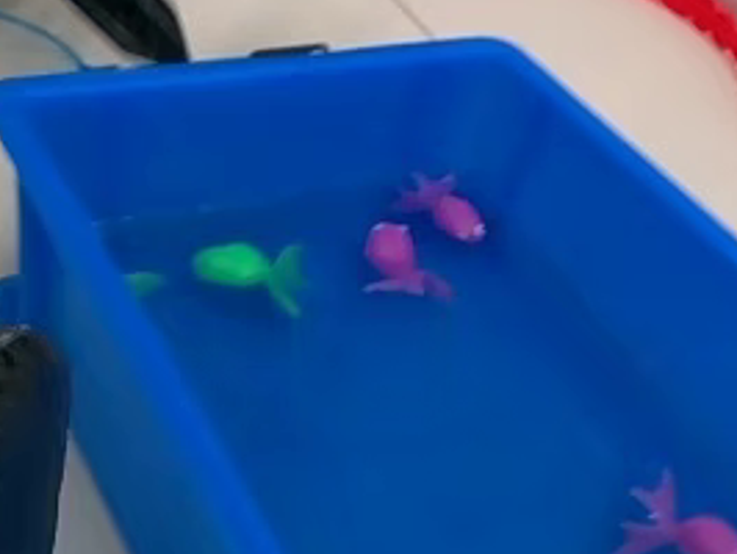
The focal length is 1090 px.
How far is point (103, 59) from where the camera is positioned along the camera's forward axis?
1.568 ft

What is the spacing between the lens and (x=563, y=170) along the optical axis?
367 millimetres

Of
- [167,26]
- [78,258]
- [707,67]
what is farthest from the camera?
[707,67]

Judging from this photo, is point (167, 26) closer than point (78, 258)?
No

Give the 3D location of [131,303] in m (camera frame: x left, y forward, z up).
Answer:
(0.054, 0.249, -0.006)

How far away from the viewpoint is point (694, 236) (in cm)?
32.5

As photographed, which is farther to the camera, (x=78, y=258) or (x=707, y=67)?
(x=707, y=67)

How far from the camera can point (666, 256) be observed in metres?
0.334

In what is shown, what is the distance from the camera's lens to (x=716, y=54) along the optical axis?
644 mm

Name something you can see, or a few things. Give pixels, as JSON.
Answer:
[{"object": "tub", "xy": [386, 522]}]

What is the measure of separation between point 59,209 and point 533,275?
174mm

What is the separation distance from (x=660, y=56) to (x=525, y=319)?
30.7 centimetres

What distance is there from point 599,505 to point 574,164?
0.370 ft

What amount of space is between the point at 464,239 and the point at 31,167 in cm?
17.2

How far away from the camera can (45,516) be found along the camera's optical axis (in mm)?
92

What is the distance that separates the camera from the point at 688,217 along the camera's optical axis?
32.7cm

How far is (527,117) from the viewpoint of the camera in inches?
14.85

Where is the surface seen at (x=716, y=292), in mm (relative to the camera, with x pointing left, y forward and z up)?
(-102, 319, -4)
